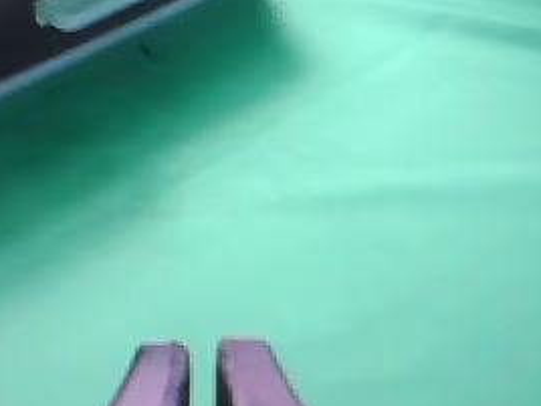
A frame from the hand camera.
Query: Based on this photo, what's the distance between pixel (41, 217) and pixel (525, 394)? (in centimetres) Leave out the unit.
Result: 29.8
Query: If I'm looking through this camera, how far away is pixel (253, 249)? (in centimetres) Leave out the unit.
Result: 60.6
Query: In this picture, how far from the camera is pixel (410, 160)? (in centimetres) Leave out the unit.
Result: 67.5
